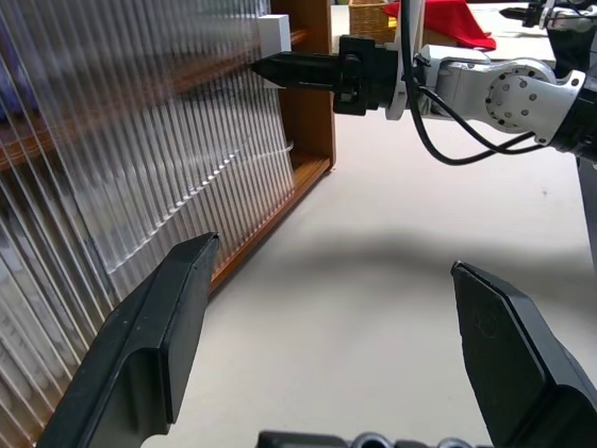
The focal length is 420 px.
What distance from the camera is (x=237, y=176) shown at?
1.036 feet

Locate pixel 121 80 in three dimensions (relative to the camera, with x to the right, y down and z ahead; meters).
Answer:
(-0.089, -0.073, 0.214)

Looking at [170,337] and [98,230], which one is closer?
[170,337]

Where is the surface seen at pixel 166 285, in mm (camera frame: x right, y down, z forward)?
(-25, 12, 79)

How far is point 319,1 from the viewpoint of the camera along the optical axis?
0.38m

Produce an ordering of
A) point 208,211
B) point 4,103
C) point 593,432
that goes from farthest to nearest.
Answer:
point 208,211 > point 4,103 > point 593,432

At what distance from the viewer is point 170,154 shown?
0.25m

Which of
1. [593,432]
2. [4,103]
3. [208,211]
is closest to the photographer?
[593,432]

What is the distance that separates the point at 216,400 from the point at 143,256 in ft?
0.32

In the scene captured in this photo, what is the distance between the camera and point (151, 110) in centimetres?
23.4

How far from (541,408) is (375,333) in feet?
0.73

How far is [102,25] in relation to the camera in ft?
0.66

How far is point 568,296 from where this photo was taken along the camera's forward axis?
297 mm

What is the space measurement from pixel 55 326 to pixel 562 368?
219mm

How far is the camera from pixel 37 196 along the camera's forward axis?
18.9 cm

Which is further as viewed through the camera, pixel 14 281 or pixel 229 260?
pixel 229 260

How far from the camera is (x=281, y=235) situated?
385 mm

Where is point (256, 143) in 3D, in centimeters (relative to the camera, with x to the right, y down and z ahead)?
(-3.2, -6.4, 33.1)

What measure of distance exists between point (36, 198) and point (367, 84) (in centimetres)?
23.9

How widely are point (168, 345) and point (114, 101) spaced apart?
7.13 inches

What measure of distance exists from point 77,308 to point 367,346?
0.578 feet

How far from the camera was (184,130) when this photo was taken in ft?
0.85

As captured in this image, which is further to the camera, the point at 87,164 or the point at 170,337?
the point at 87,164
